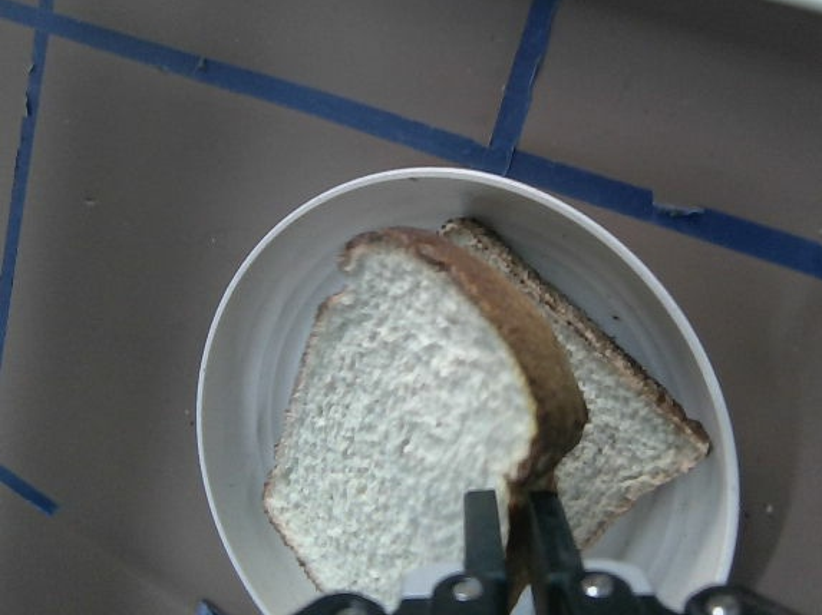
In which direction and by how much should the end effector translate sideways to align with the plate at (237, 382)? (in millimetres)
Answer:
left 103mm
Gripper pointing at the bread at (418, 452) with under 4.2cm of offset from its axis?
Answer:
yes
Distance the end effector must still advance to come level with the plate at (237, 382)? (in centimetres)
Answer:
11.0cm
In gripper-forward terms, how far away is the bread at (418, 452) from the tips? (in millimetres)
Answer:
33mm
